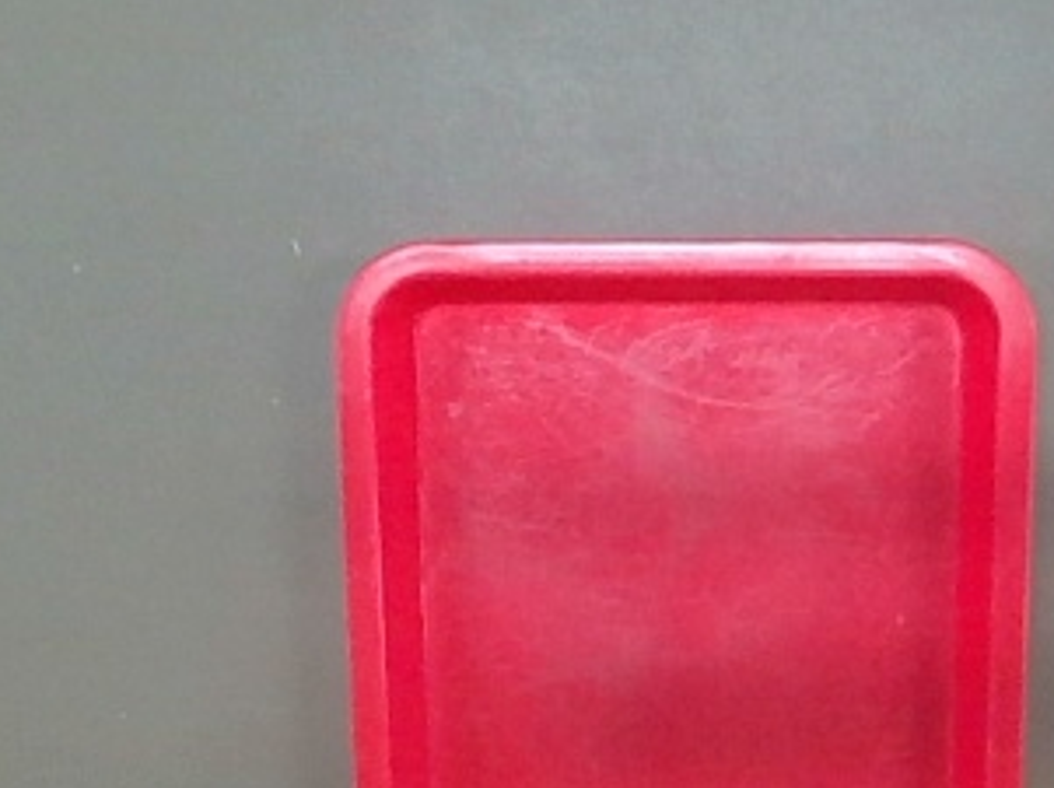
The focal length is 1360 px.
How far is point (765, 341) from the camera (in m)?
0.541
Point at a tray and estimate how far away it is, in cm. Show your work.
Location: (688, 506)
Edges: (351, 653), (1024, 653)
Size in the image = 1024 - 351 = 673 px
Physical size: about 26.6 cm
Distance = focal length * physical size / size in the image = 1360 * 26.6 / 673 = 53.8 cm
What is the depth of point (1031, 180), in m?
0.529
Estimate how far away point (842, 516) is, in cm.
55.1
